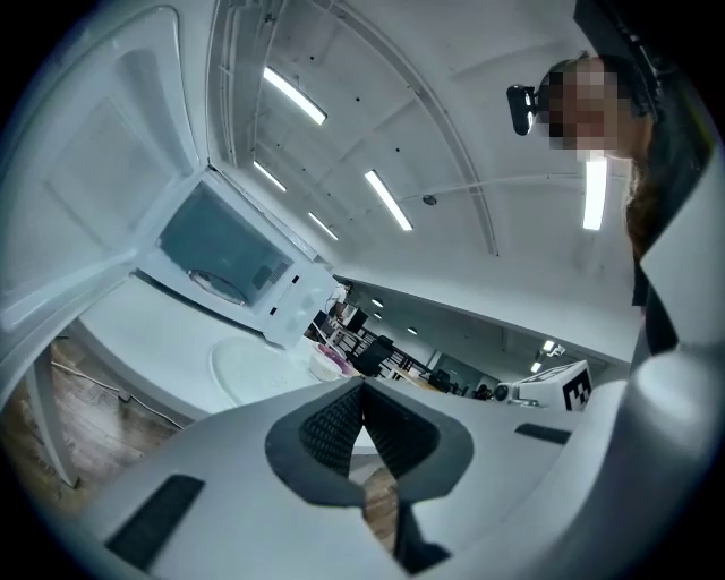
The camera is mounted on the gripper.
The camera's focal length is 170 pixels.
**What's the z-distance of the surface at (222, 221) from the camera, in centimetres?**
about 42.8 cm

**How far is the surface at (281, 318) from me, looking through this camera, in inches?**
about 16.3 in

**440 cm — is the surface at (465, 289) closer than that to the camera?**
yes

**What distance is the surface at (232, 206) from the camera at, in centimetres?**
about 27.0 cm

